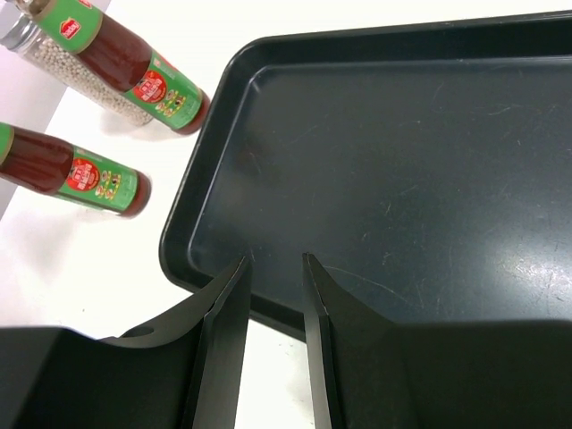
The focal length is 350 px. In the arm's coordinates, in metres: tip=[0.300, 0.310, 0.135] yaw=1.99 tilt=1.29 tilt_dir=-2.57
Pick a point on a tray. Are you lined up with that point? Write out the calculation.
Tray: pixel (402, 154)
Going straight down, the gripper lands at: (358, 299)
Error right in the picture ≈ 0.044 m
Error up in the picture ≈ 0.101 m
Picture right, in the arm's axes = (cos(yaw), sin(yaw)) = (cos(1.99), sin(1.99)) = (-0.407, 0.913)
Picture up, in the arm's axes = (-sin(yaw), cos(yaw)) = (-0.913, -0.407)
Move = error right × picture right + error up × picture up = 0.044 × (-0.407, 0.913) + 0.101 × (-0.913, -0.407) = (-0.110, -0.001) m
Goal = tip + move = (0.300, 0.310) + (-0.110, -0.001) = (0.190, 0.309) m
Length of the move = √((-0.110)² + (-0.001)²) = 0.110 m
Lined up (within 0.02 m)? 0.110 ≥ 0.02, so no
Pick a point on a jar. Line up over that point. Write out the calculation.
Jar: pixel (24, 37)
Going straight down, the gripper lands at: (358, 299)
Error right in the picture ≈ -0.232 m
Error up in the picture ≈ 0.222 m
Picture right, in the arm's axes = (cos(yaw), sin(yaw)) = (cos(1.99), sin(1.99)) = (-0.407, 0.913)
Picture up, in the arm's axes = (-sin(yaw), cos(yaw)) = (-0.913, -0.407)
Move = error right × picture right + error up × picture up = -0.232 × (-0.407, 0.913) + 0.222 × (-0.913, -0.407) = (-0.108, -0.302) m
Goal = tip + move = (0.300, 0.310) + (-0.108, -0.302) = (0.192, 0.008) m
Length of the move = √((-0.108)² + (-0.302)²) = 0.321 m
Lined up to begin with (within 0.02 m)? 0.321 ≥ 0.02, so no
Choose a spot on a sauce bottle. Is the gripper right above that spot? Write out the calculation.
Sauce bottle: pixel (40, 163)
Going straight down, the gripper lands at: (358, 299)
Error right in the picture ≈ -0.232 m
Error up in the picture ≈ 0.116 m
Picture right, in the arm's axes = (cos(yaw), sin(yaw)) = (cos(1.99), sin(1.99)) = (-0.407, 0.913)
Picture up, in the arm's axes = (-sin(yaw), cos(yaw)) = (-0.913, -0.407)
Move = error right × picture right + error up × picture up = -0.232 × (-0.407, 0.913) + 0.116 × (-0.913, -0.407) = (-0.011, -0.259) m
Goal = tip + move = (0.300, 0.310) + (-0.011, -0.259) = (0.289, 0.051) m
Length of the move = √((-0.011)² + (-0.259)²) = 0.259 m
Lined up (within 0.02 m)? 0.259 ≥ 0.02, so no
